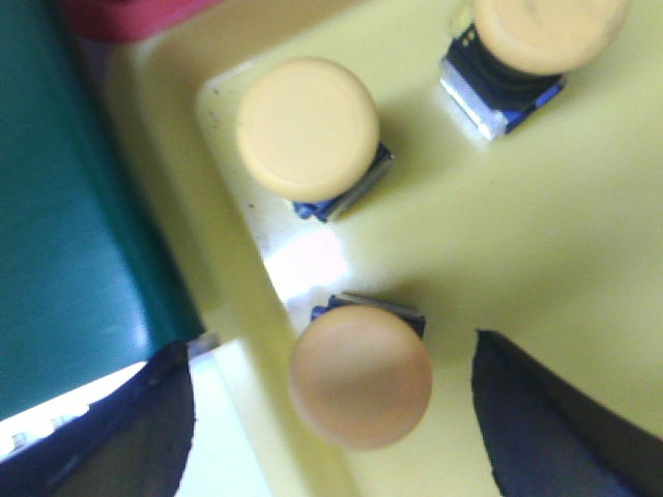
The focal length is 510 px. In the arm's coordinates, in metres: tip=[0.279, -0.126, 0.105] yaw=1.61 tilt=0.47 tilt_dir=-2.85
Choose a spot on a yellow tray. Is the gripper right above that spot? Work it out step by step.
Yellow tray: at (525, 235)
Where the gripper would land: (349, 363)
Gap right in the image ≈ 0.065 m
Gap up in the image ≈ 0.039 m
Image right, in the arm's axes = (cos(yaw), sin(yaw)) = (cos(1.61), sin(1.61)) = (-0.039, 0.999)
Image up, in the arm's axes = (-sin(yaw), cos(yaw)) = (-0.999, -0.039)
Move = gap right * image right + gap up * image up = 0.065 * (-0.039, 0.999) + 0.039 * (-0.999, -0.039) = (-0.041, 0.063) m
Target = tip + move = (0.279, -0.126) + (-0.041, 0.063) = (0.238, -0.063) m
Length of the move = sqrt((-0.041)^2 + 0.063^2) = 0.075 m
Lined up (within 0.02 m)? 0.075 >= 0.02, so no
